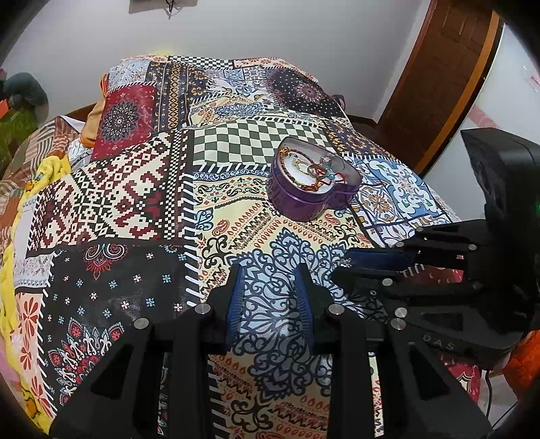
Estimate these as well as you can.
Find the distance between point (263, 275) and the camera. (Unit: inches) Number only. 5.6
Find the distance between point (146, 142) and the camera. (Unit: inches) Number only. 8.3
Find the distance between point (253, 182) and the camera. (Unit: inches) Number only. 8.2
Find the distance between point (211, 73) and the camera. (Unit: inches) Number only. 20.6
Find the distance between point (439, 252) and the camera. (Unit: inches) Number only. 4.5
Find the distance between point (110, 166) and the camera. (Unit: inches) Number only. 7.0
